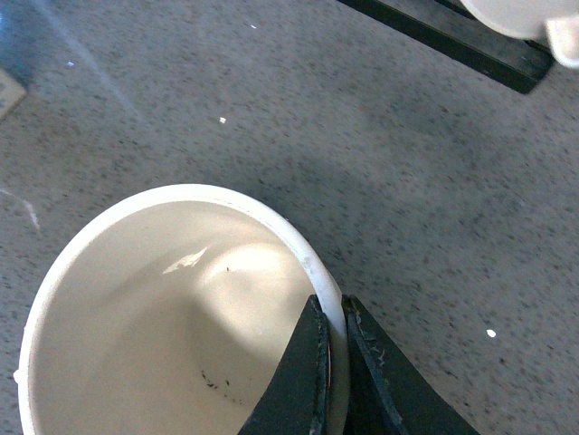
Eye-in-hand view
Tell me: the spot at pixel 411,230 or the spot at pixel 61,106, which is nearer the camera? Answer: Between the spot at pixel 61,106 and the spot at pixel 411,230, the nearer to the camera turns out to be the spot at pixel 411,230.
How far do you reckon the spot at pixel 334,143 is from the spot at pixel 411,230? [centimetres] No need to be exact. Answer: The segment joining the spot at pixel 334,143 and the spot at pixel 411,230 has a length of 7 cm.
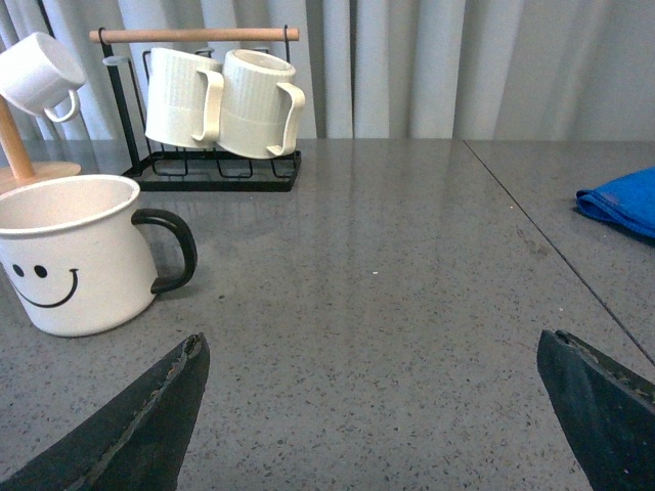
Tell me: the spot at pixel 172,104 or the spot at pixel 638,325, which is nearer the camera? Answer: Between the spot at pixel 638,325 and the spot at pixel 172,104, the nearer to the camera turns out to be the spot at pixel 638,325.
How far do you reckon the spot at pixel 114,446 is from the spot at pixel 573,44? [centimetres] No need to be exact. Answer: The segment joining the spot at pixel 114,446 and the spot at pixel 573,44 has a length of 82 cm.
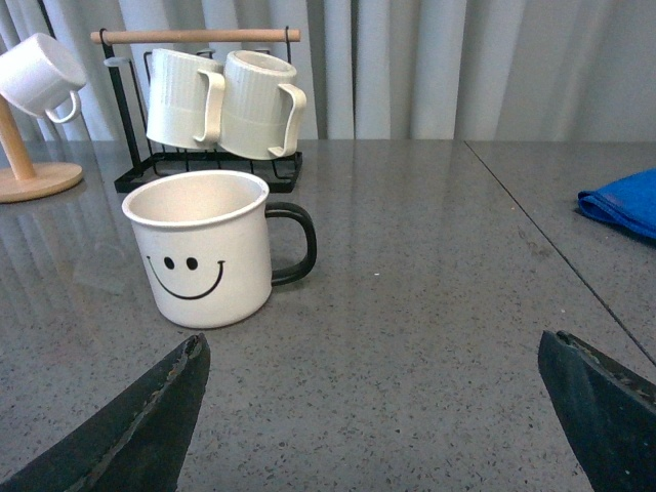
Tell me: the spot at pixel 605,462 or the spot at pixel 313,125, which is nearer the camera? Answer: Between the spot at pixel 313,125 and the spot at pixel 605,462, the nearer to the camera turns out to be the spot at pixel 605,462.
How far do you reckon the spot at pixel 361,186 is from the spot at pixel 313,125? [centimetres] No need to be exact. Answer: The segment joining the spot at pixel 361,186 and the spot at pixel 313,125 has a length of 26 cm.
